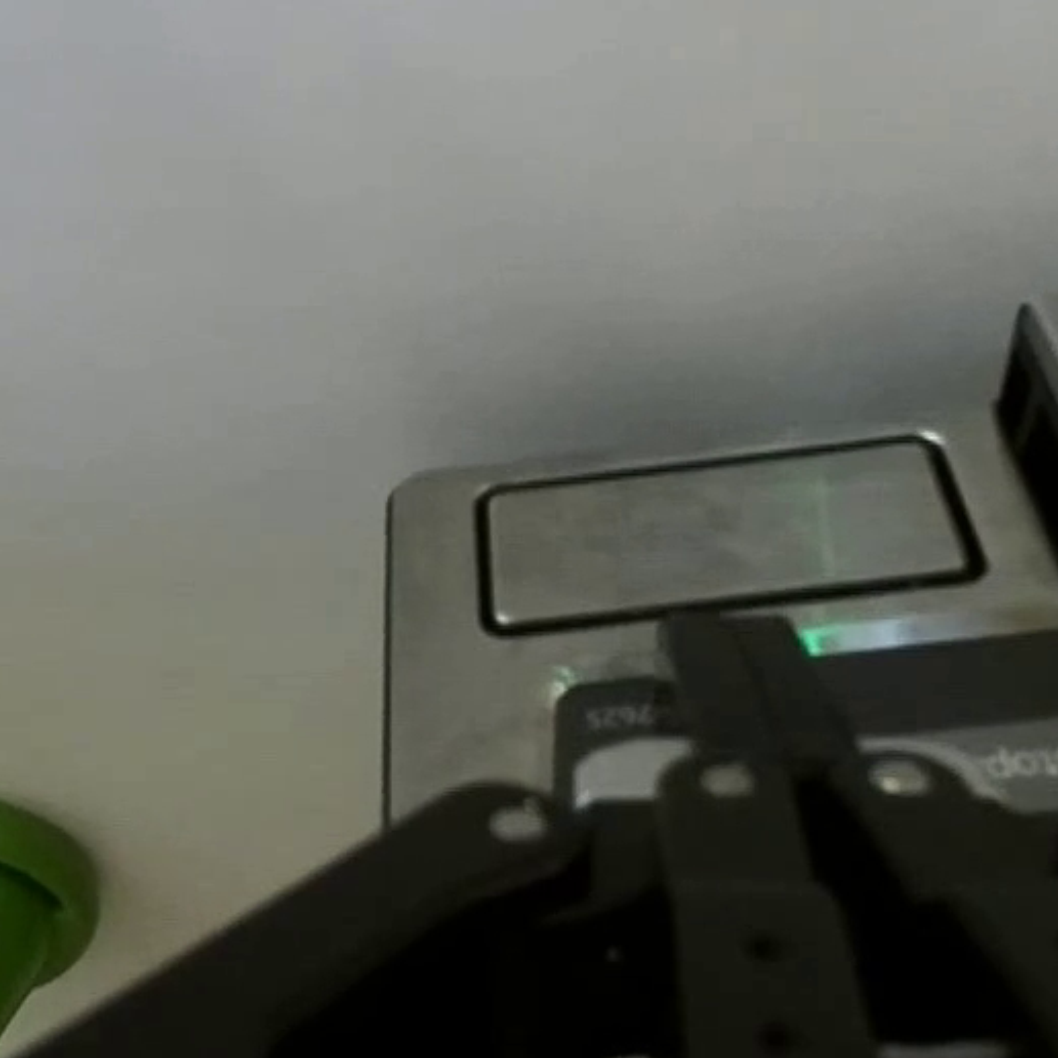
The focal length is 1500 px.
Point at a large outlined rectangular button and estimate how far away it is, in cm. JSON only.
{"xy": [722, 538], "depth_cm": 19.7}
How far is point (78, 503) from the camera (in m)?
0.259
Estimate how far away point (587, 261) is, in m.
0.225
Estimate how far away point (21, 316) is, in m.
0.231
